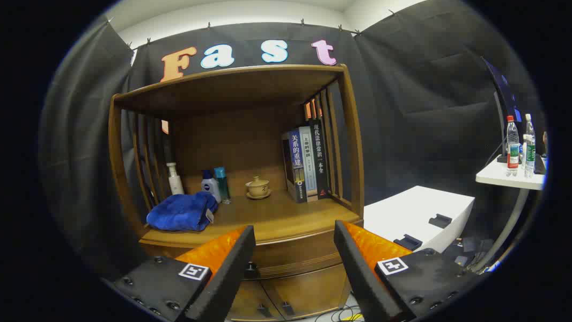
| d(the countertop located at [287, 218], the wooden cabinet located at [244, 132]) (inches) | 16.6 |
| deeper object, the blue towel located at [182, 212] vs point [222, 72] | blue towel located at [182, 212] |
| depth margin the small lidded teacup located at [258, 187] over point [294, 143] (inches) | 3.4 |
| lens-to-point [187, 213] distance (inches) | 14.6 |
